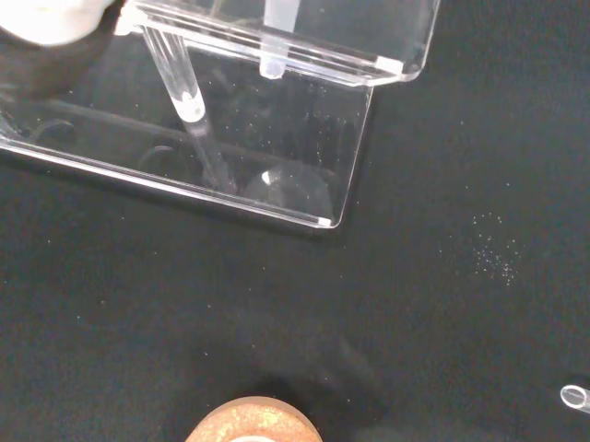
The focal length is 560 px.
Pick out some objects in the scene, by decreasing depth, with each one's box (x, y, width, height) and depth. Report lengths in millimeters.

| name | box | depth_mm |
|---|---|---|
| orange round object | [186, 397, 136, 45] | 274 |
| clear test tube | [143, 27, 63, 96] | 251 |

